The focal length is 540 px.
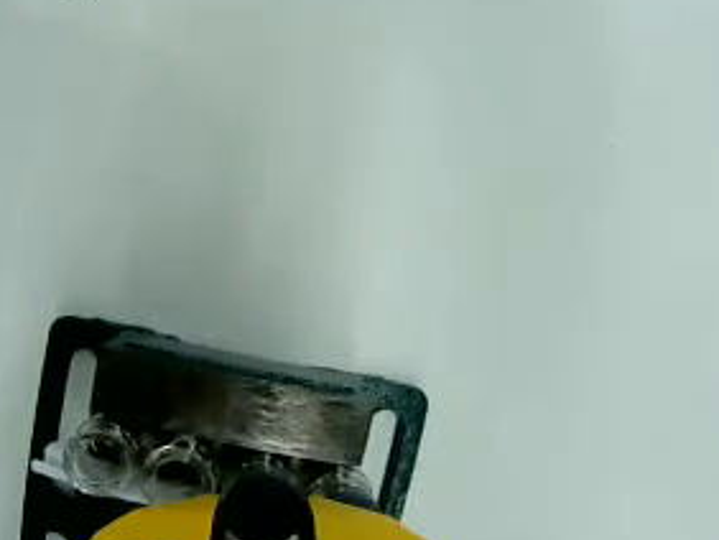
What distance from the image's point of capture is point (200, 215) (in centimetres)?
18.7

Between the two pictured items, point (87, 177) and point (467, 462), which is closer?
point (87, 177)

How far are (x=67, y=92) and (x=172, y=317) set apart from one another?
0.321 ft

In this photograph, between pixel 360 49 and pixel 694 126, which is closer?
pixel 360 49

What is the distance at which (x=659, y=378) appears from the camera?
0.224 meters

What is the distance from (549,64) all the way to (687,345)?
5.80 inches

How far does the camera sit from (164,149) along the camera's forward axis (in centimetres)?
18.6

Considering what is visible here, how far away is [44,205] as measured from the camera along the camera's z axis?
0.572 ft

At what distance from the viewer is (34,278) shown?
172 mm

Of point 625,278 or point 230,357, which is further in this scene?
point 625,278

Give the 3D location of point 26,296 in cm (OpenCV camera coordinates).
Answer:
(-12.0, 1.1, 17.0)

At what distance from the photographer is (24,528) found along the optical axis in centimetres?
15.7

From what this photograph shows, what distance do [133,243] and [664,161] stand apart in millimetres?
243

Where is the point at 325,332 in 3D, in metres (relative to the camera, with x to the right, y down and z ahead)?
(-0.012, 0.022, 0.193)

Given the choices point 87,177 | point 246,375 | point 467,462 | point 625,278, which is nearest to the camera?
point 246,375

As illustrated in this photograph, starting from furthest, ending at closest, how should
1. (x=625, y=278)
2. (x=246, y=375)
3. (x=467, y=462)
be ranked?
(x=625, y=278) → (x=467, y=462) → (x=246, y=375)

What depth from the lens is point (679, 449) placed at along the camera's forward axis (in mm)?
225

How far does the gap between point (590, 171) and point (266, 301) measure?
0.494 feet

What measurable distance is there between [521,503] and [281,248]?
0.144 metres

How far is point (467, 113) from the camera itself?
212 mm

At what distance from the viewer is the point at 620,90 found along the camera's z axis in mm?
232

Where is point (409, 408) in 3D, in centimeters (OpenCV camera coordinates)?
(1.9, 4.9, 18.6)

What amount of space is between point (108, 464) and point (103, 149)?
11.6 centimetres
